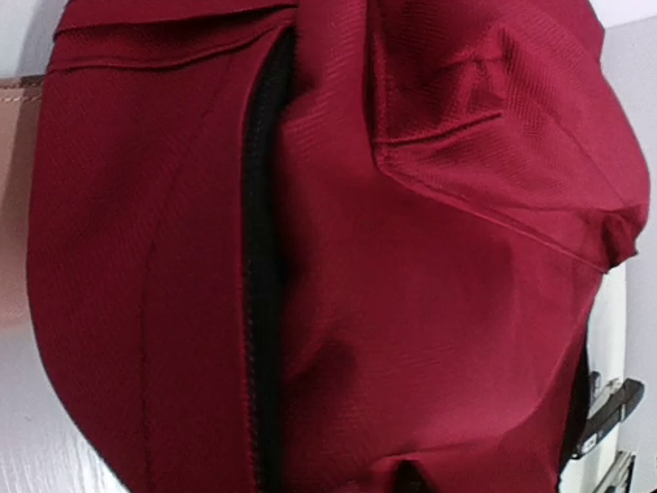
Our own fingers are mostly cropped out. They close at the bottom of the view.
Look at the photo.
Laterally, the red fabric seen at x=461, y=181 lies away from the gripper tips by 0.03 m right.
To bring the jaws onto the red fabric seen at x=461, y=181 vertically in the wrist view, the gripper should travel 0.06 m up.
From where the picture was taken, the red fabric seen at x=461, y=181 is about 0.11 m away.
